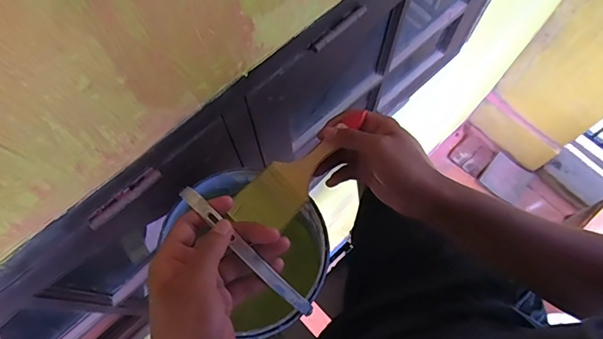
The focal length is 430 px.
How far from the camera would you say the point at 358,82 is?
0.74 meters

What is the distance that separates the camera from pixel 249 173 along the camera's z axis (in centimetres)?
51.4

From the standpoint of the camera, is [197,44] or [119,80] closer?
[119,80]

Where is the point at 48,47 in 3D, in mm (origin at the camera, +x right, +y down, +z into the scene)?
(-149, -72, 254)

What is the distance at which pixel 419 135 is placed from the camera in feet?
8.22

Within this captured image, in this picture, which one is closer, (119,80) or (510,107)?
(119,80)

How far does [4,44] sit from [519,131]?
8.051ft

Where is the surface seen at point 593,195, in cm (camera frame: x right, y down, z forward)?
(162.6, 14.8, 240.8)

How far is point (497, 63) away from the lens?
6.800 ft

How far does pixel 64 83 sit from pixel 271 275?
0.21 m

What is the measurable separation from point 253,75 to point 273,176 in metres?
0.11

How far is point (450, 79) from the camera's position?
2222mm

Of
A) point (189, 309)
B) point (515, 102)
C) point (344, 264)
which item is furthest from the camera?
point (515, 102)

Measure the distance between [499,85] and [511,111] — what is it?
179mm

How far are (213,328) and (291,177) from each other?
194 mm

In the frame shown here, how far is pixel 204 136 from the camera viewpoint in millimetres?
480

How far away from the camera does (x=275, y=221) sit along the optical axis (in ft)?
1.48

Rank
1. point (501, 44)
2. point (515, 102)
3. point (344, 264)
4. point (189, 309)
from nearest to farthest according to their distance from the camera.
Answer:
1. point (189, 309)
2. point (344, 264)
3. point (501, 44)
4. point (515, 102)

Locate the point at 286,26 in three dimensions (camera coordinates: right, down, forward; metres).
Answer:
(-0.014, -0.140, 0.424)

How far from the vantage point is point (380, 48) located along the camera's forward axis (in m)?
0.69

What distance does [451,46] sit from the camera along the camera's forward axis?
0.96 metres

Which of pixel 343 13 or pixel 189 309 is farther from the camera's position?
pixel 343 13

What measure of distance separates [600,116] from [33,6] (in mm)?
2524
